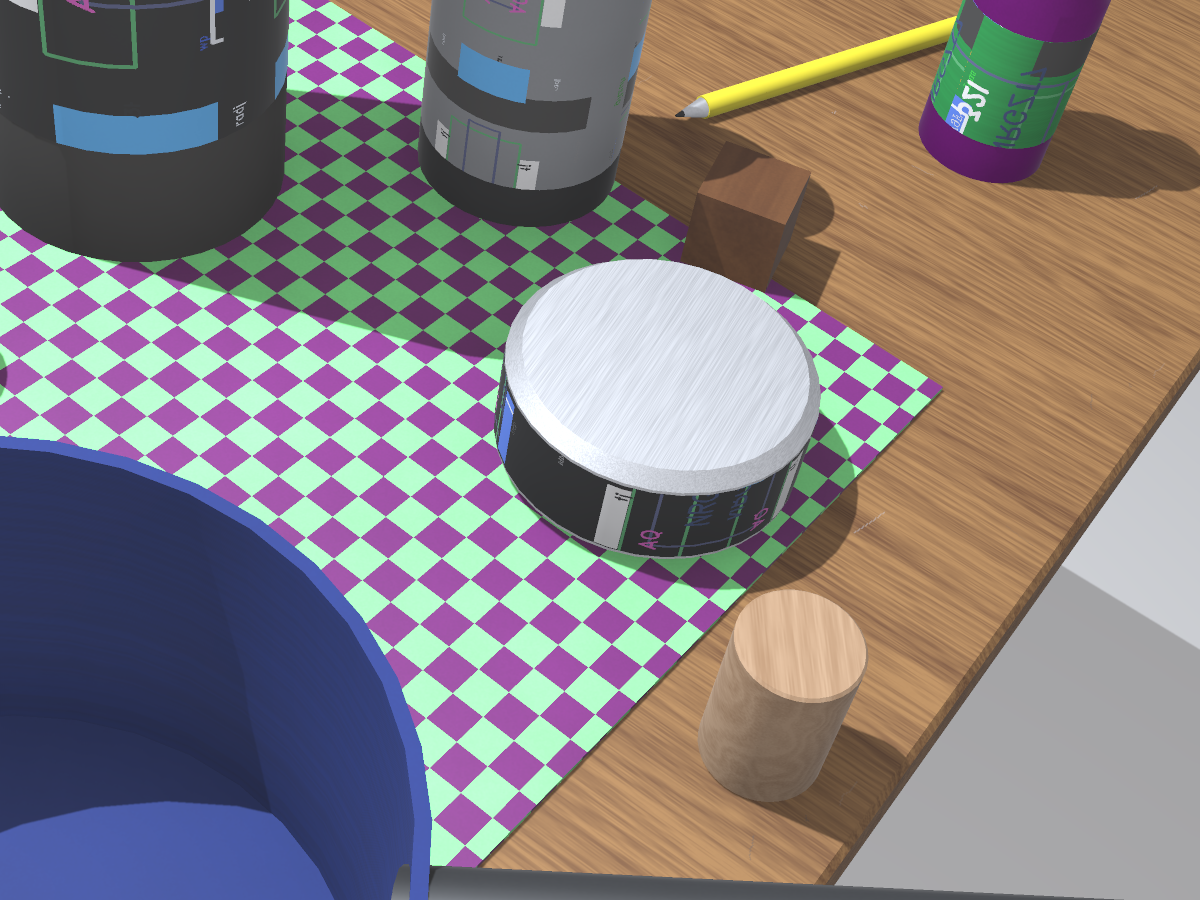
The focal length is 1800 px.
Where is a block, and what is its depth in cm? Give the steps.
Location: (744, 216)
Endpoints: (696, 198), (791, 233)
Size in the image = √((791 - 696)² + (233 - 198)²) = 101 px
True size ≈ 3.0 cm
Distance from the camera = focal length × true size / size in the image = 1800 × 3.0 / 101 = 53.5 cm
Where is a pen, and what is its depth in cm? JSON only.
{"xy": [818, 70], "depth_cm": 62.1}
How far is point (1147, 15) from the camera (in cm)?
68.9
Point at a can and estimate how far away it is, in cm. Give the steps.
Location: (654, 408)
Endpoints: (503, 358), (803, 458)
Size in the image = √((803 - 503)² + (458 - 358)²) = 316 px
True size ≈ 8.2 cm
Distance from the camera = focal length × true size / size in the image = 1800 × 8.2 / 316 = 46.7 cm
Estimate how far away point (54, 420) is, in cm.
47.5
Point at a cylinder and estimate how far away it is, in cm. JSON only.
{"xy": [781, 694], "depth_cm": 40.0}
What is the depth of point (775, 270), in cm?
55.7
